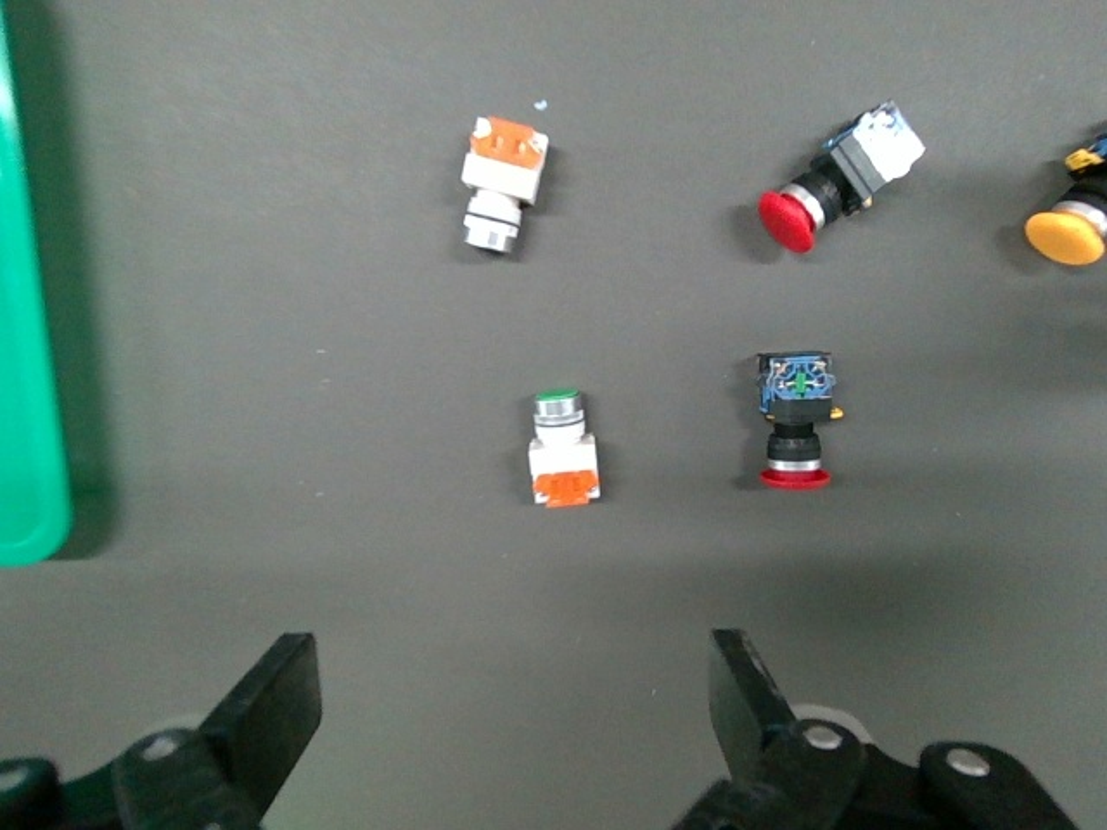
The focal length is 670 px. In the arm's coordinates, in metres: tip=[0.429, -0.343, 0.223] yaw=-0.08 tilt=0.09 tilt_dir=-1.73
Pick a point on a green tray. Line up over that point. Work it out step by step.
Green tray: pixel (37, 510)
Going straight down, the gripper lands at: (542, 466)
Gap right in the picture ≈ -0.300 m
Gap up in the picture ≈ -0.026 m
Picture right, in the arm's axes = (cos(yaw), sin(yaw)) = (cos(-0.08), sin(-0.08)) = (0.997, -0.080)
Picture up, in the arm's axes = (-sin(yaw), cos(yaw)) = (0.080, 0.997)
Move = gap right × picture right + gap up × picture up = -0.300 × (0.997, -0.080) + (-0.026) × (0.080, 0.997) = (-0.301, -0.002) m
Goal = tip + move = (0.429, -0.343) + (-0.301, -0.002) = (0.128, -0.345) m
Distance to move = √((-0.301)² + (-0.002)²) = 0.301 m
Lined up already (within 0.02 m)? 0.301 ≥ 0.02, so no
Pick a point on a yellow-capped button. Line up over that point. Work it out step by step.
Yellow-capped button: pixel (1066, 237)
Going straight down, the gripper lands at: (542, 466)
Gap right in the picture ≈ 0.276 m
Gap up in the picture ≈ 0.118 m
Picture right, in the arm's axes = (cos(yaw), sin(yaw)) = (cos(-0.08), sin(-0.08)) = (0.997, -0.080)
Picture up, in the arm's axes = (-sin(yaw), cos(yaw)) = (0.080, 0.997)
Move = gap right × picture right + gap up × picture up = 0.276 × (0.997, -0.080) + 0.118 × (0.080, 0.997) = (0.285, 0.096) m
Goal = tip + move = (0.429, -0.343) + (0.285, 0.096) = (0.714, -0.247) m
Distance to move = √(0.285² + 0.096²) = 0.301 m
Lined up already (within 0.02 m)? 0.301 ≥ 0.02, so no
